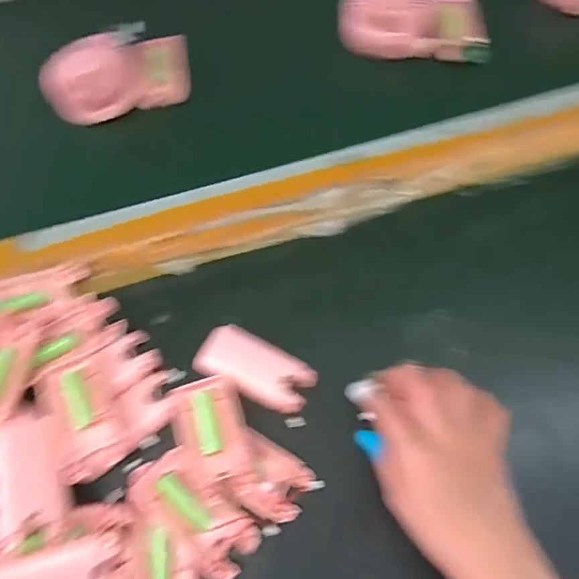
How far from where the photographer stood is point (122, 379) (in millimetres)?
378

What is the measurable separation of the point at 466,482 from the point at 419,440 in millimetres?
38

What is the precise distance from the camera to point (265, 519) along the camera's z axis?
337 mm

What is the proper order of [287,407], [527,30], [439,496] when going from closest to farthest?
[439,496] < [287,407] < [527,30]

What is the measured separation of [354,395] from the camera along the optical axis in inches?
14.57

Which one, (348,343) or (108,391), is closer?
(108,391)

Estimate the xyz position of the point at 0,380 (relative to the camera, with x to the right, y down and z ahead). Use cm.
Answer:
(-24.2, 7.7, 37.6)

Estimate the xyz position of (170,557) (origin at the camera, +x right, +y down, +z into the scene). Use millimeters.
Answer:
(-88, 199, 333)

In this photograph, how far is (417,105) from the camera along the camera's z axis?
63.2cm

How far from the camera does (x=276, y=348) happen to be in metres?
0.403

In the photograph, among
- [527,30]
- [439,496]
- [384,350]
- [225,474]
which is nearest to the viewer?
[439,496]

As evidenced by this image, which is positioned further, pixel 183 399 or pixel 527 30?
pixel 527 30

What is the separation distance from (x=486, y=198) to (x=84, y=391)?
0.423 m

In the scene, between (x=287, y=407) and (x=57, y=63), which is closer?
(x=287, y=407)

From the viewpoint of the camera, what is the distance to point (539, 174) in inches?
18.13

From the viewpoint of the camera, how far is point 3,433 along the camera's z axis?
1.148 ft

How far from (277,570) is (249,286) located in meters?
0.273

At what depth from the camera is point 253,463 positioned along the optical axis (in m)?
0.346

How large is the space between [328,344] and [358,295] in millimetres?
55

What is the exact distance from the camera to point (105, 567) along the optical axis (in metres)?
0.321

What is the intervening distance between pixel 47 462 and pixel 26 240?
20.2 cm

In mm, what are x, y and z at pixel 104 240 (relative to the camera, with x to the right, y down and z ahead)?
(-174, -46, 424)

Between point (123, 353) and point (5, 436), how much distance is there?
10.5 cm
